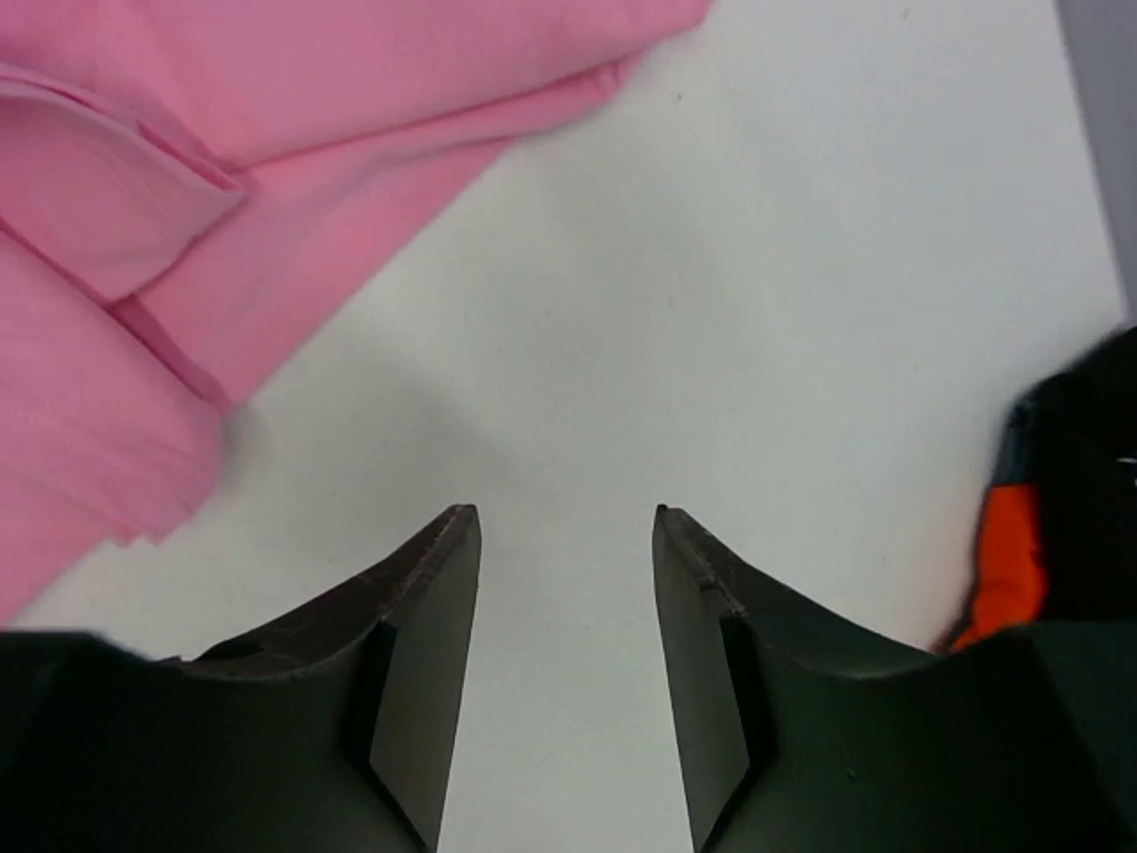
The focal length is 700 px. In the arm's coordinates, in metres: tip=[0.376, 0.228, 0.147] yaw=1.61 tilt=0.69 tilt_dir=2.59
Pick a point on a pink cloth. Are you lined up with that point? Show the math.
Pink cloth: pixel (219, 160)
Spot straight below the gripper: (416, 380)
Error right in the picture ≈ -0.059 m
Error up in the picture ≈ 0.079 m
Picture right, in the arm's axes = (cos(yaw), sin(yaw)) = (cos(1.61), sin(1.61)) = (-0.039, 0.999)
Picture up, in the arm's axes = (-sin(yaw), cos(yaw)) = (-0.999, -0.039)
Move = error right · picture right + error up · picture up = -0.059 · (-0.039, 0.999) + 0.079 · (-0.999, -0.039) = (-0.077, -0.062) m
Target = tip + move = (0.376, 0.228) + (-0.077, -0.062) = (0.299, 0.166) m
Length of the move = √((-0.077)² + (-0.062)²) = 0.099 m
Lined up (within 0.02 m)? 0.099 ≥ 0.02, so no
